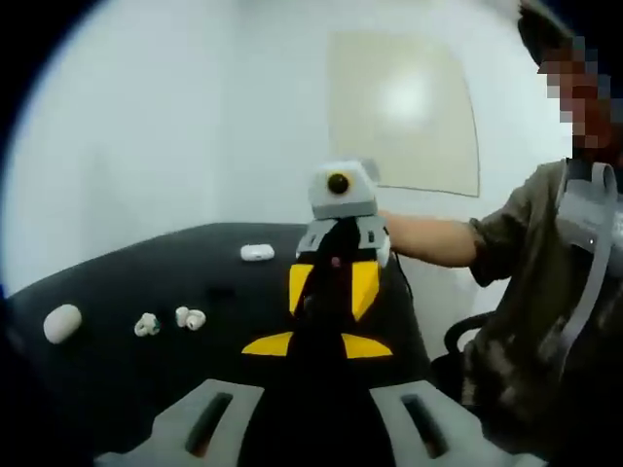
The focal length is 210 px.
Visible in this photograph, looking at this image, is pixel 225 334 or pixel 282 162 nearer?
pixel 225 334

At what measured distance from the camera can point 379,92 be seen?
593 mm

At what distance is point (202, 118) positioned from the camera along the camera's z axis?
2.105 ft

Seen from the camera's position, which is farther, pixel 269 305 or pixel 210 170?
pixel 210 170

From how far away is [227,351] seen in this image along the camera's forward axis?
12.4 cm

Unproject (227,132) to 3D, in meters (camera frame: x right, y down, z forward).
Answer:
(-0.383, -0.450, 0.733)

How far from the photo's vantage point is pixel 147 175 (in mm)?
464

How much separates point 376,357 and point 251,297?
0.17 meters

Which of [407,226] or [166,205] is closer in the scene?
[407,226]

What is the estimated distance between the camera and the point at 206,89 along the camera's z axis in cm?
60.5

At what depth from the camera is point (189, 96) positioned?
1.758 ft

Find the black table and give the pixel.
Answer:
(117,282)

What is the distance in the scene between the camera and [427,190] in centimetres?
64.8

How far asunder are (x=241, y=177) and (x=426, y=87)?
82.6cm

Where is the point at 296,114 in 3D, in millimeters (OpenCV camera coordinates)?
(-79, -467, 671)

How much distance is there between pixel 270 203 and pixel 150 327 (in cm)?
68.7

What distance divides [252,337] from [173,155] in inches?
28.31

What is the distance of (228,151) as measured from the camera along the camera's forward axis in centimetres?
75.1
